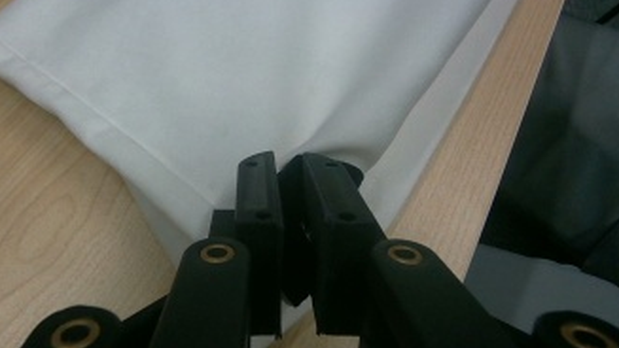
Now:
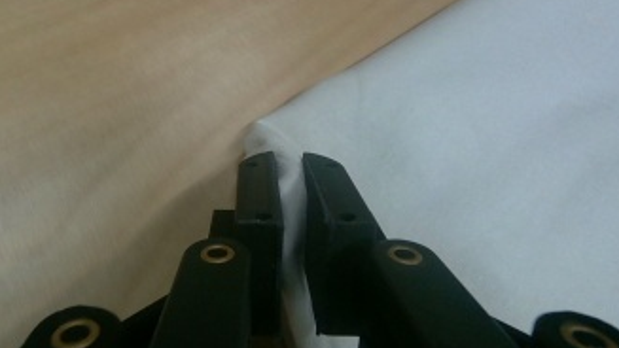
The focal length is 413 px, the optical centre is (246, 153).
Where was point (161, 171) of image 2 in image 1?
out of view
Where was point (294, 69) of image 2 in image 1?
out of view
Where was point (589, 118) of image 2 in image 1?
out of view
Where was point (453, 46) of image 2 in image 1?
out of view
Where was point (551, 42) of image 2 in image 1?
out of view
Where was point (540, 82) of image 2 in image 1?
out of view
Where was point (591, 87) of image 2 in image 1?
out of view
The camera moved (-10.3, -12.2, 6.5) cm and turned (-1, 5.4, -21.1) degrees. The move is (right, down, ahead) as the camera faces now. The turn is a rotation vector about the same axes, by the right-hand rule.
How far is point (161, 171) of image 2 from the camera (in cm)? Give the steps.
Match in image 1: out of view, so can't triangulate
Depth ≈ 11.2 cm
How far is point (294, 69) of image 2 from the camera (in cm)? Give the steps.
Match in image 1: out of view, so can't triangulate
Depth ≈ 14.0 cm
